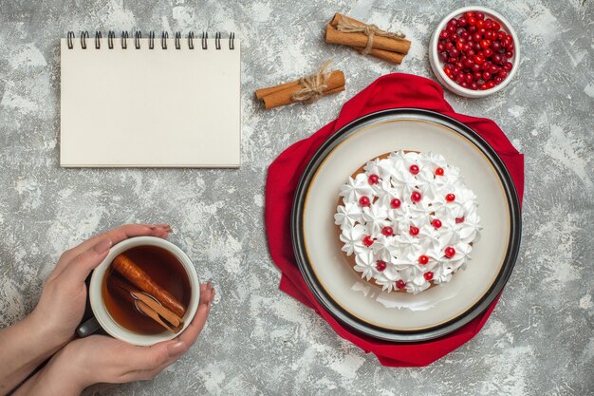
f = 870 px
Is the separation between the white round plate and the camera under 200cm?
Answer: Yes.
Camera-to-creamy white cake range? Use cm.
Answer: Around 93.3cm.
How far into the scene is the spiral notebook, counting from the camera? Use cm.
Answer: Around 103.0cm.
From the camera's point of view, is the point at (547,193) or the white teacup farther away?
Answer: The point at (547,193).
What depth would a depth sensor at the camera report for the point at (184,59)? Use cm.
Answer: Around 103.4cm.
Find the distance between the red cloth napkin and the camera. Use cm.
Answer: Around 103.7cm.
